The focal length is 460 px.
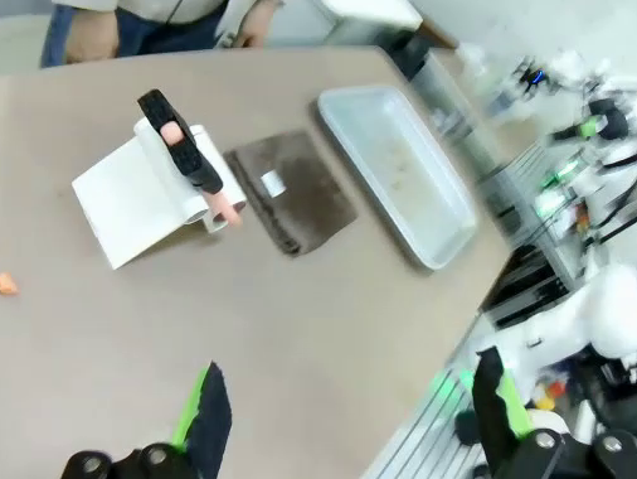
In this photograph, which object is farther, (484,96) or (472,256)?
(484,96)

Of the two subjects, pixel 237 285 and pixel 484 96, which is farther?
pixel 484 96

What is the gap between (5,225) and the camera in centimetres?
35.1

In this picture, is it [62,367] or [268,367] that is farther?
[268,367]

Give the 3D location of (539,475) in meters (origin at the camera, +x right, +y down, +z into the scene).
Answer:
(0.044, 0.048, 0.076)

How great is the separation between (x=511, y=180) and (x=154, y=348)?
179.1 cm

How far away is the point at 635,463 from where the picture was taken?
0.072 metres

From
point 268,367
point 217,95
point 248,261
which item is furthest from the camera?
point 217,95

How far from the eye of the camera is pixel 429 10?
136.80 inches

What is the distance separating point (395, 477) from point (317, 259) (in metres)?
0.400

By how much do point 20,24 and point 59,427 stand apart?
173.0 centimetres

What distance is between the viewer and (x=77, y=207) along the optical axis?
0.410m

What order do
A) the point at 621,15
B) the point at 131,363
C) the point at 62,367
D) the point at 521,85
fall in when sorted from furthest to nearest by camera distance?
1. the point at 621,15
2. the point at 521,85
3. the point at 131,363
4. the point at 62,367

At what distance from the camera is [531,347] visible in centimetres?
86.5

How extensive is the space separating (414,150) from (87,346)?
0.749 m

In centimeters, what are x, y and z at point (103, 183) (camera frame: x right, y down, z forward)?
(-21.1, -5.4, 41.3)

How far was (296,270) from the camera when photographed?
22.26 inches

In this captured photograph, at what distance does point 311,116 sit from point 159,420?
0.538 meters

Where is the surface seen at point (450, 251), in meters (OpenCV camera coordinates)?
(0.237, 0.022, 0.800)

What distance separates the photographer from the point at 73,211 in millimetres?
405

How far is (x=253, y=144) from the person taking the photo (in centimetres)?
59.8

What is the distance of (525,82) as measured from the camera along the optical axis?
1.835 meters

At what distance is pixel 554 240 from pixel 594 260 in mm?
446
